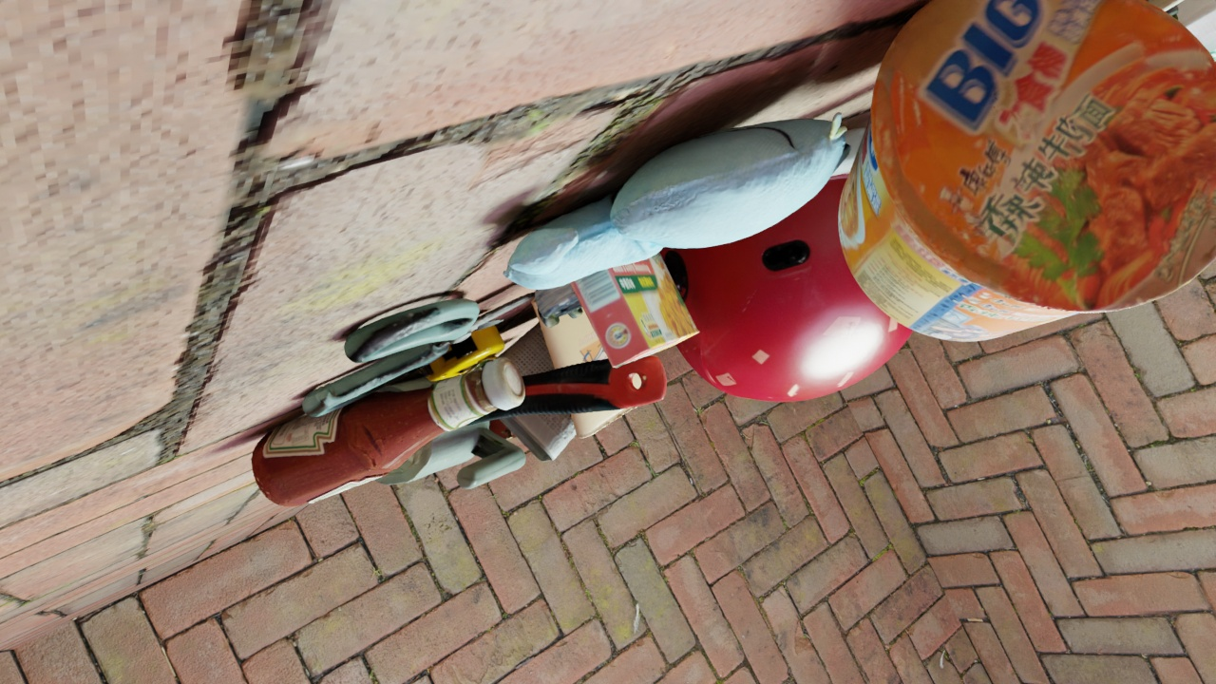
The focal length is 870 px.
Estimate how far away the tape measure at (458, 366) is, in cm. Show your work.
Edge pixels: (426, 377), (503, 339)
Actual size ~ 6.4 cm
Apparent size = sqrt((503 - 426)**2 + (377 - 339)**2) = 86 px
Depth = focal length * actual size / apparent size = 870 * 6.4 / 86 = 64.7 cm
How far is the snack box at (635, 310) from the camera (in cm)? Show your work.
Edge pixels: (614, 267), (655, 354)
Actual size ~ 5.9 cm
Apparent size = sqrt((655 - 614)**2 + (354 - 267)**2) = 96 px
Depth = focal length * actual size / apparent size = 870 * 5.9 / 96 = 53.5 cm
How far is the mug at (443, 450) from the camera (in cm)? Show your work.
Edge pixels: (387, 484), (511, 442)
Actual size ~ 10.8 cm
Apparent size = sqrt((511 - 387)**2 + (484 - 442)**2) = 131 px
Depth = focal length * actual size / apparent size = 870 * 10.8 / 131 = 71.7 cm
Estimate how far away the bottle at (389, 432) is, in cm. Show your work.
Edge pixels: (253, 477), (525, 386)
Actual size ~ 20.0 cm
Apparent size = sqrt((525 - 253)**2 + (477 - 386)**2) = 287 px
Depth = focal length * actual size / apparent size = 870 * 20.0 / 287 = 60.6 cm
